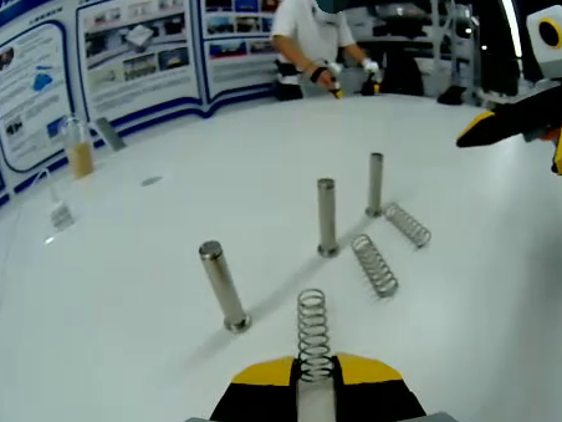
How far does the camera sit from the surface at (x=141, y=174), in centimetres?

46.5 cm

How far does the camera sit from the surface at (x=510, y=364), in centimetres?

8.4 cm

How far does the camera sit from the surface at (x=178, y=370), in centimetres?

12.1 cm

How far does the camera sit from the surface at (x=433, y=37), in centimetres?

151.1 cm

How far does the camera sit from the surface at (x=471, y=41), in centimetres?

214.2 cm

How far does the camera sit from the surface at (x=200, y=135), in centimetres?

71.8 cm

